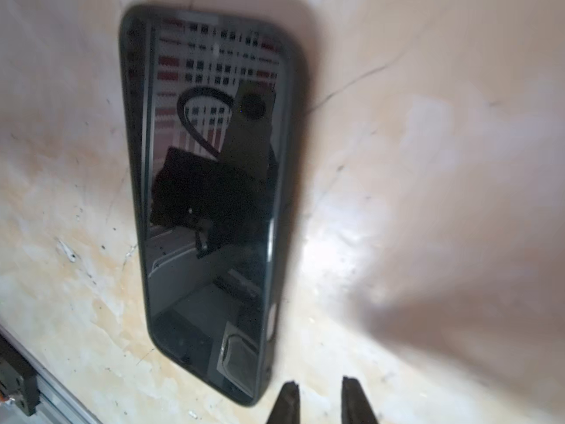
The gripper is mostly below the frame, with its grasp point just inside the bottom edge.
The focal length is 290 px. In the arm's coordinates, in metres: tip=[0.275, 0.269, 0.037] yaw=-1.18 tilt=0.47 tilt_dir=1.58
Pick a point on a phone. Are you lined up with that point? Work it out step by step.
Phone: at (214, 72)
Where the gripper would land: (346, 352)
Gap right in the image ≈ -0.041 m
Gap up in the image ≈ 0.096 m
Image right, in the arm's axes = (cos(yaw), sin(yaw)) = (cos(-1.18), sin(-1.18)) = (0.381, -0.925)
Image up, in the arm's axes = (-sin(yaw), cos(yaw)) = (0.925, 0.381)
Move = gap right × image right + gap up × image up = -0.041 × (0.381, -0.925) + 0.096 × (0.925, 0.381) = (0.073, 0.075) m
New position = tip + move = (0.275, 0.269) + (0.073, 0.075) = (0.348, 0.344) m
Distance to move = √(0.073² + 0.075²) = 0.105 m
Lined up (within 0.02 m)? 0.105 ≥ 0.02, so no
